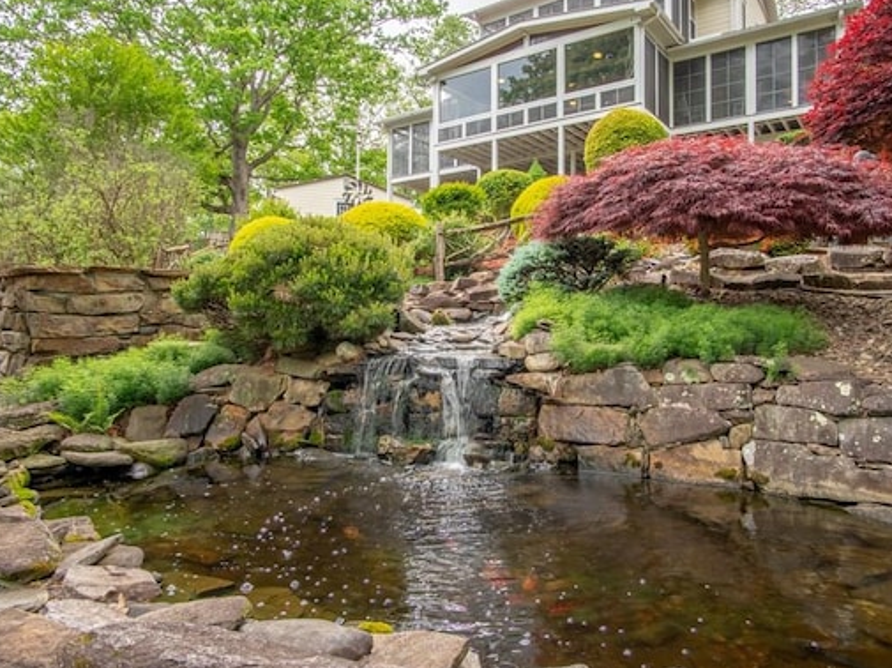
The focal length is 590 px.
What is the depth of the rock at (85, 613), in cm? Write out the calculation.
Edge pixels: (45, 604), (126, 620)
True size ≈ 34.7 cm
Size in pixels = √((126 − 45)² + (620 − 604)²) = 83 px
Depth = focal length × true size ÷ size in pixels = 590 × 34.7 ÷ 83 = 246.7 cm
